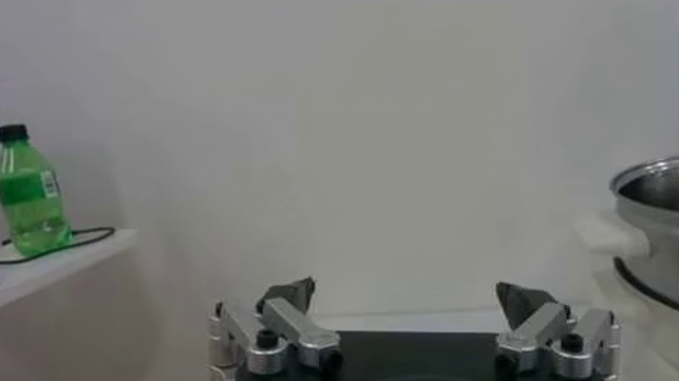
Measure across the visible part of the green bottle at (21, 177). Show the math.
True span ≈ 17.4 cm
Edge pixels: (5, 125), (45, 252)
Span in the image = √((45 − 5)² + (252 − 125)²) = 133 px
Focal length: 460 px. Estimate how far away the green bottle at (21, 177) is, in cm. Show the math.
Depth = focal length × true span / span in the image = 460 × 17.4 / 133 = 60.2 cm
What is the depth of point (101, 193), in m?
0.81
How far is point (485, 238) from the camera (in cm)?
67.5
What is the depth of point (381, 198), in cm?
69.9
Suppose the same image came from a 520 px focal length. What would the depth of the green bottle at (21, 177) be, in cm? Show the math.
Depth = focal length × true span / span in the image = 520 × 17.4 / 133 = 68.0 cm
